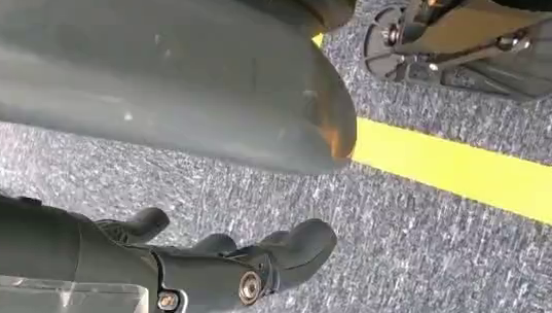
farther target (the point at <442, 93>, the point at <185, 220>)	the point at <185, 220>
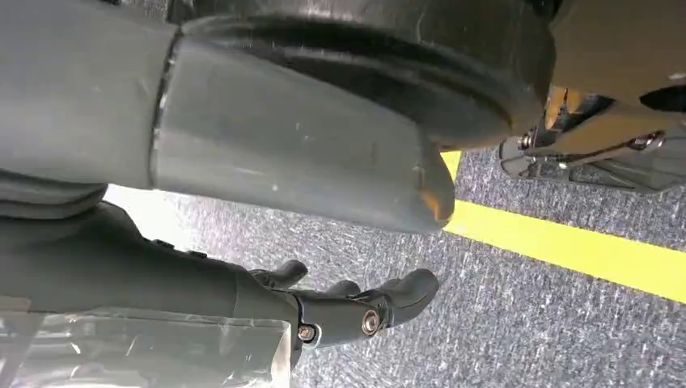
farther target (the point at <646, 205>, the point at <447, 246>)	the point at <447, 246>
